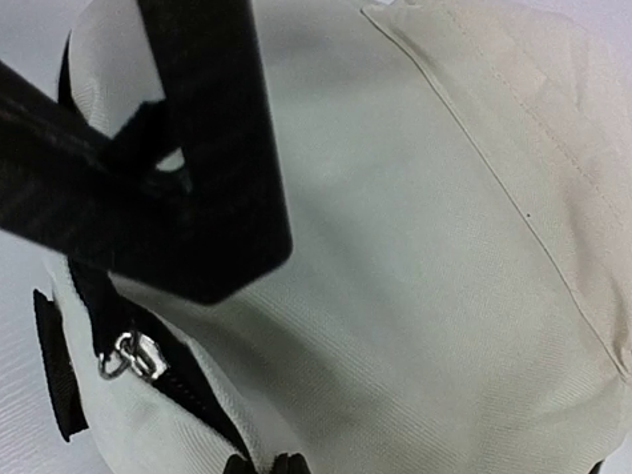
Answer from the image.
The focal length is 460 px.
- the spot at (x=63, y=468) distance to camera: 19.6 cm
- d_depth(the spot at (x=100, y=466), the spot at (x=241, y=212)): 14.9 cm
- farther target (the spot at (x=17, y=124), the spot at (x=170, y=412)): the spot at (x=170, y=412)
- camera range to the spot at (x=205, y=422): 9.4 cm
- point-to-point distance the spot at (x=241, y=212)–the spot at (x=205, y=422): 6.1 cm
